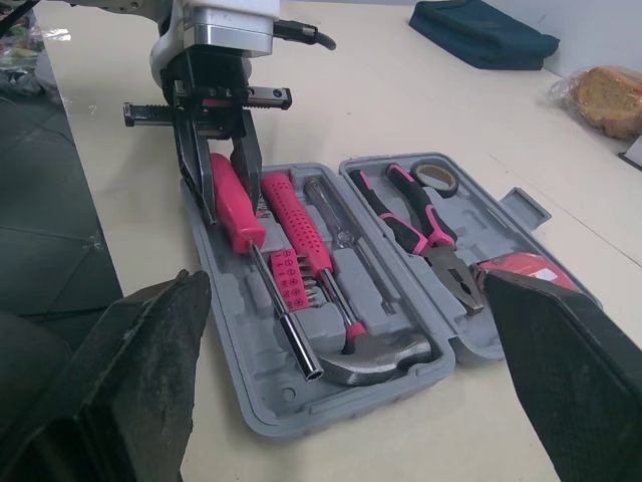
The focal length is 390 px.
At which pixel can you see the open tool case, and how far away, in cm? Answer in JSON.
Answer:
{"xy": [292, 416], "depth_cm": 18.6}

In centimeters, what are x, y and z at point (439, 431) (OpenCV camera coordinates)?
(6.2, 10.5, 21.2)

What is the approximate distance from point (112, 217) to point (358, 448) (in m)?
0.21

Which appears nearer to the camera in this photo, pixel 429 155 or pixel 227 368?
pixel 227 368

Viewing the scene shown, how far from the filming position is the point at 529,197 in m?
0.33

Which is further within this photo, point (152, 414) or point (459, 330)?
point (459, 330)

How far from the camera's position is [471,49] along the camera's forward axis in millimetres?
722

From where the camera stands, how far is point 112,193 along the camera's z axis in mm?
287

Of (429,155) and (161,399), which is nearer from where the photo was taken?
(161,399)

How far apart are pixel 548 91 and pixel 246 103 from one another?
64.3 cm

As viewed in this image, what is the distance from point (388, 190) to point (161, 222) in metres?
0.18

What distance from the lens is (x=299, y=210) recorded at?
0.28 metres

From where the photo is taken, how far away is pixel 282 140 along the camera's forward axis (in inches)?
15.18

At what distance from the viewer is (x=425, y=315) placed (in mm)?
238

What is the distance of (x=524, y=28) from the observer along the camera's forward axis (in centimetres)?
81.3

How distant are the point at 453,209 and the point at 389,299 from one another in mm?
134

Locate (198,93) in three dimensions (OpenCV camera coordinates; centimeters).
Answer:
(-7.4, -8.3, 23.3)

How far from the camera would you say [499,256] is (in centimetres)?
29.9

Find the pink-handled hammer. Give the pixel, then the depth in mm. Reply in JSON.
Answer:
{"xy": [302, 236], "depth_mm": 265}
